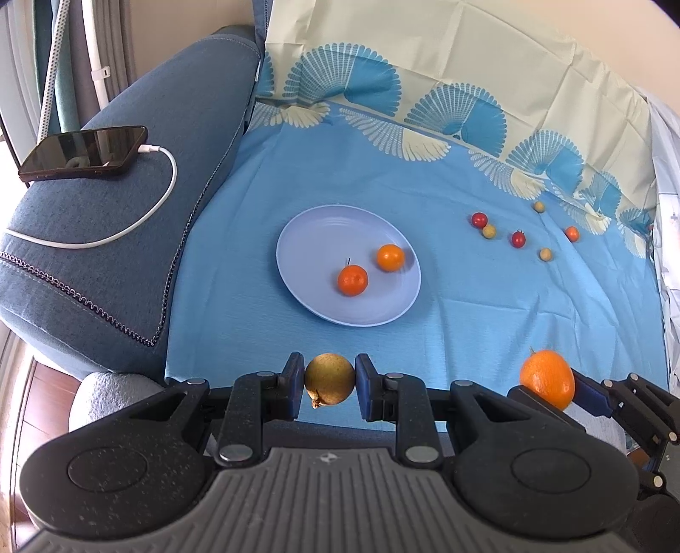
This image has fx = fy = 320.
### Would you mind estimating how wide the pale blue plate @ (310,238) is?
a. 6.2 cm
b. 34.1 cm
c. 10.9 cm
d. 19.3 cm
d.

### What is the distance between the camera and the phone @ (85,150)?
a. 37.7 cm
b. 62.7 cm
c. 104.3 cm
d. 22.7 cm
d.

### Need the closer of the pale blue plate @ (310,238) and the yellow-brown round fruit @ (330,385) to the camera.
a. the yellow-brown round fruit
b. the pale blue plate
a.

